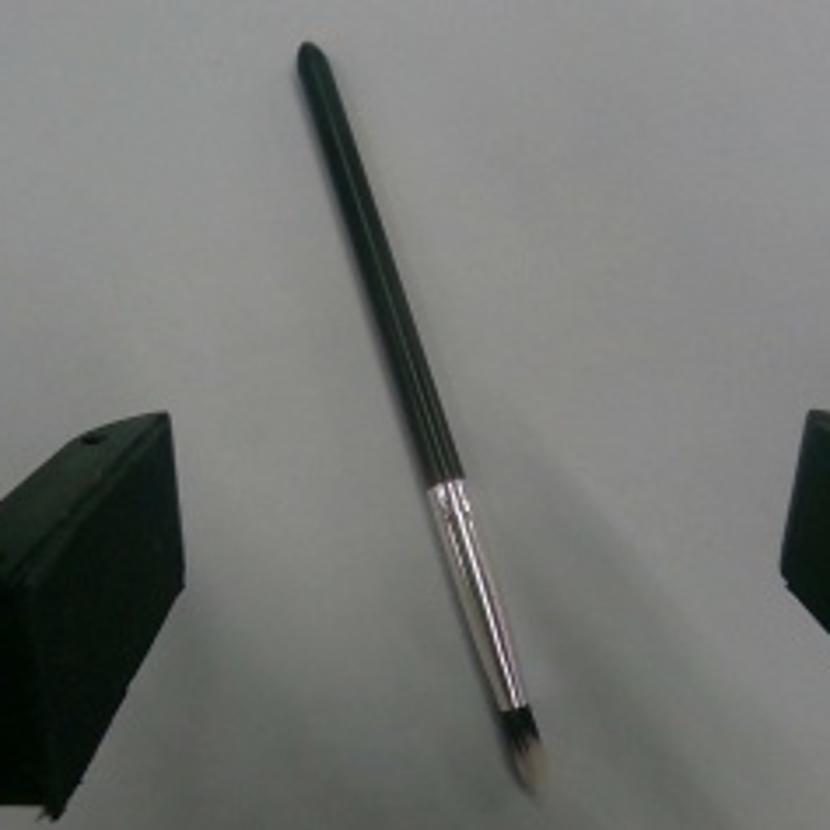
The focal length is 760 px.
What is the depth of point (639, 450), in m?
0.148
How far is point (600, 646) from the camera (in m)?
0.139
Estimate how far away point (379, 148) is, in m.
0.164
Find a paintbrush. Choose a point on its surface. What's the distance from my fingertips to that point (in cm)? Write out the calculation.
Where the fingertips would meet: pixel (472, 463), depth ~ 11.2 cm
Paintbrush: pixel (418, 397), depth ~ 14.7 cm
Ahead = object depth - fingertip depth = 14.7 - 11.2 = 3.5 cm
Right of the fingertips ~ -0.8 cm
Down from the fingertips ~ -1.1 cm
Distance = sqrt(ahead**2 + right**2 + down**2) = sqrt(3.5**2 + (-0.8)**2 + (-1.1)**2) = 3.8 cm
